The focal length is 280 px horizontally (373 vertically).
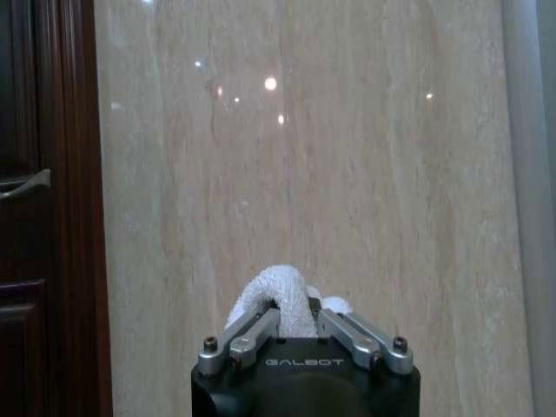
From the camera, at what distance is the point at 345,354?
0.138m

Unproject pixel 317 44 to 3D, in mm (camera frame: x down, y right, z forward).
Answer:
(-156, 45, 344)

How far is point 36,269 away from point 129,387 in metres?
0.273

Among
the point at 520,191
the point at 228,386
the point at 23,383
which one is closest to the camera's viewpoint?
the point at 228,386

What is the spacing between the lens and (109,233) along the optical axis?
0.364m

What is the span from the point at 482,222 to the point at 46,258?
0.647 m

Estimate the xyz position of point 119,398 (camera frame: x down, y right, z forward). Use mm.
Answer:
(173, -203, 355)

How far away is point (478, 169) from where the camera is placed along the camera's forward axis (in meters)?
0.321

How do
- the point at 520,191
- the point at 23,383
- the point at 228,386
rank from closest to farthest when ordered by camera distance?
the point at 228,386, the point at 520,191, the point at 23,383

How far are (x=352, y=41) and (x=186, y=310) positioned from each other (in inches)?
12.57

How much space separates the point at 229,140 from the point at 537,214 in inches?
13.53

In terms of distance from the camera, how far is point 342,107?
1.111 ft

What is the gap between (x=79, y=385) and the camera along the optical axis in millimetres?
345

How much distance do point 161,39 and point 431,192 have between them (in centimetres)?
36.4

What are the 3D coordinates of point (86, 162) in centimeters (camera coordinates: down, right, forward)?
(-5.0, -24.2, 35.1)

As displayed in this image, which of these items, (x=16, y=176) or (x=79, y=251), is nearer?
(x=79, y=251)

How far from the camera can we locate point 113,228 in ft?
1.192

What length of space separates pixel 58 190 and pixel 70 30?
155 mm

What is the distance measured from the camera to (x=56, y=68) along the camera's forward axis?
364 mm

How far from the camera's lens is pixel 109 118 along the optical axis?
369 millimetres

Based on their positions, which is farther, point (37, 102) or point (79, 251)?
point (37, 102)

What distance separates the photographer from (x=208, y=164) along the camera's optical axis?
35.3cm

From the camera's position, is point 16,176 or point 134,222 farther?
point 16,176
